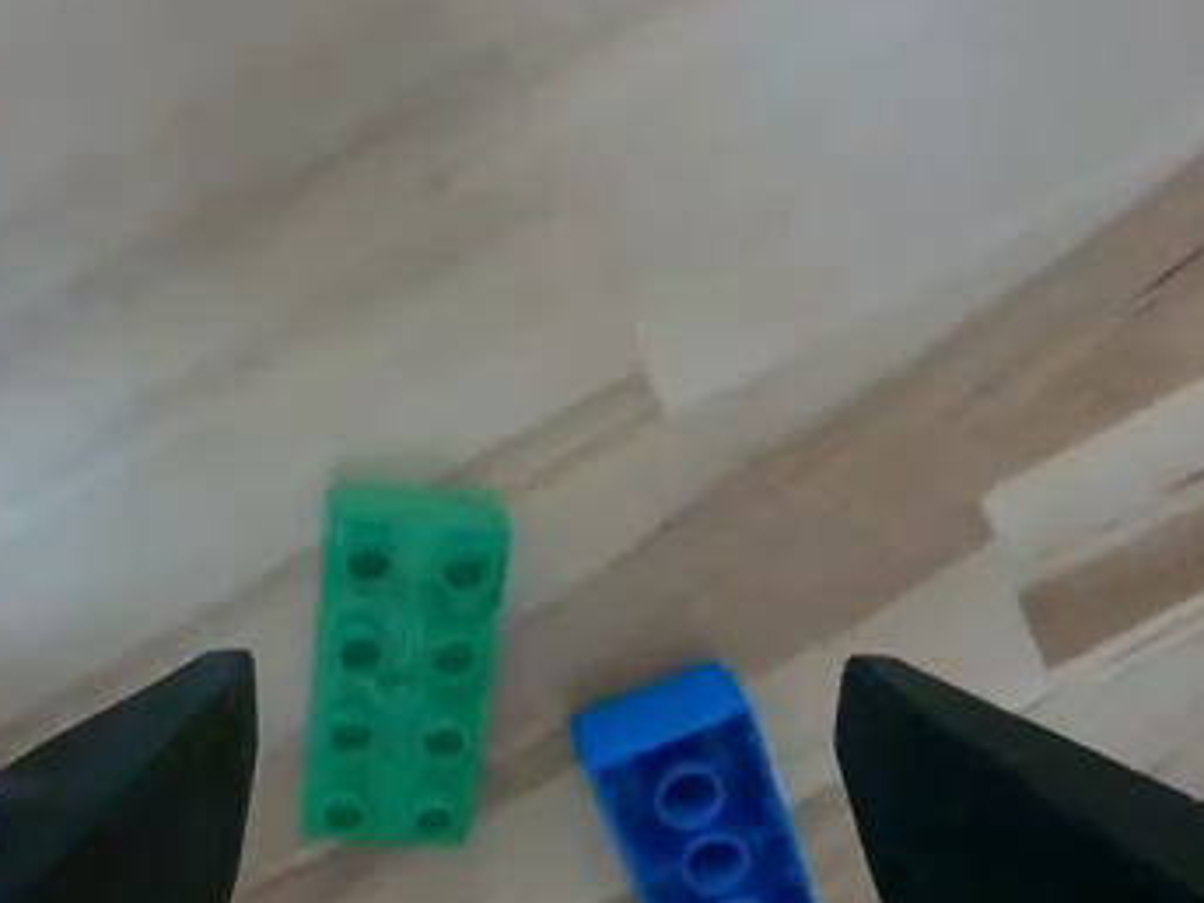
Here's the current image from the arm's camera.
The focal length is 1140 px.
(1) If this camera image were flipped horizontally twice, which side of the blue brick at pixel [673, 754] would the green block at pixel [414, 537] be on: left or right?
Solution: left
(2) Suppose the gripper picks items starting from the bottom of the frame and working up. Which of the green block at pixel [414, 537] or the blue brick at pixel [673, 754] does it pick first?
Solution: the blue brick
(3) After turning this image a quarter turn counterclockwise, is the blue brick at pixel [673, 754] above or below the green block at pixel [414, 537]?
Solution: above
